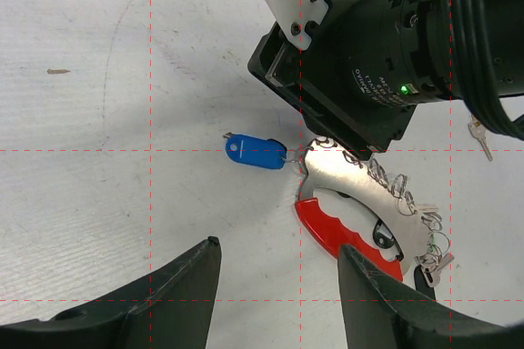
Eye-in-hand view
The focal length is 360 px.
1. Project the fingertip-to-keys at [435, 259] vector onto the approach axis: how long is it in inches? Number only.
4.0
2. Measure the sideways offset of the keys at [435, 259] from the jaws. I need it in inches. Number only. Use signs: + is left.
-5.7
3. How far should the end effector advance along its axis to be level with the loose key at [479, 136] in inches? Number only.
10.3
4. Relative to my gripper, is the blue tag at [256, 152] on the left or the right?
left
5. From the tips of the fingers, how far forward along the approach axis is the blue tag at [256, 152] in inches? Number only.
4.9
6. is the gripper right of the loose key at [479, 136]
No.
